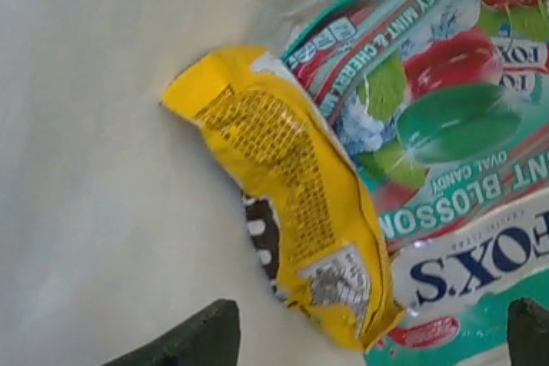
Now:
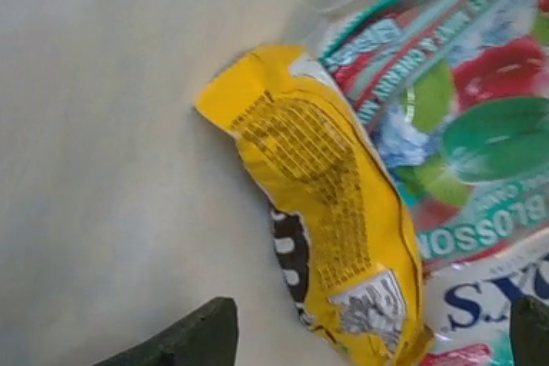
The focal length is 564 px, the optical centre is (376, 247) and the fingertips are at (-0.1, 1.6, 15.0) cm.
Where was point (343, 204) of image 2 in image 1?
[304, 185]
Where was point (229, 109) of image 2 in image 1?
[194, 102]
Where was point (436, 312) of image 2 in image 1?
[404, 288]
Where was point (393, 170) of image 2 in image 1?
[354, 157]
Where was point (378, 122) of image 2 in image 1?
[338, 113]
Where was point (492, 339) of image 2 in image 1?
[458, 312]
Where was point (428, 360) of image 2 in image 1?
[400, 334]
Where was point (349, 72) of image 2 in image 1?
[309, 68]
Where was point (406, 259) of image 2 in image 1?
[368, 235]
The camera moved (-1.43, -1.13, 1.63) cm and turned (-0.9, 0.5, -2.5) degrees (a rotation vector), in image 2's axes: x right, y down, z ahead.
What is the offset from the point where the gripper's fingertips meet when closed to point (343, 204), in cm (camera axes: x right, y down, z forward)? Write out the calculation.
In image 1: (304, 185)
Lens distortion: small
With the camera's turn undone = (304, 185) rotated by (0.9, -0.5, 2.5) degrees = (302, 173)
Disparity in x = 302 - 343 = -41 px
Pixels from centre = 302 - 376 = -74 px
Depth = (focal length * move right - pixels from centre * move ahead) / disparity = (564 * (-1.43) - (-74) * 1.63) / (-41) = (-806.52 - (-120.62)) / (-41) = -685.9 / (-41) = 16.7 cm
Right of the camera = (x - centre x) * depth / focal length = (343 - 376) * 16.7 / 564 = -1.0 cm
Down from the camera = (y - centre y) * depth / focal length = (204 - 247) * 16.7 / 564 = -1.3 cm
Offset = (right, down, depth) - fingertips = (-1.0, -1.3, 16.7) - (-0.1, 1.6, 15.0) = (-0.9, -2.9, 1.7) cm
Is that point where the fingertips would close? no
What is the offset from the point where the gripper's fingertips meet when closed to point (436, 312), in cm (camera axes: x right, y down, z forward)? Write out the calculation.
In image 1: (404, 288)
Lens distortion: small
With the camera's turn undone = (404, 288) rotated by (0.9, -0.5, 2.5) degrees = (397, 280)
Disparity in x = 397 - 436 = -39 px
Pixels from centre = 397 - 376 = 21 px
Depth = (focal length * move right - pixels from centre * move ahead) / disparity = (564 * (-1.43) - 21 * 1.63) / (-39) = (-806.52 - 34.23) / (-39) = -840.75 / (-39) = 21.6 cm
Right of the camera = (x - centre x) * depth / focal length = (436 - 376) * 21.6 / 564 = 2.3 cm
Down from the camera = (y - centre y) * depth / focal length = (312 - 247) * 21.6 / 564 = 2.5 cm
Offset = (right, down, depth) - fingertips = (2.3, 2.5, 21.6) - (-0.1, 1.6, 15.0) = (2.4, 0.9, 6.6) cm
Is that point where the fingertips would close? no
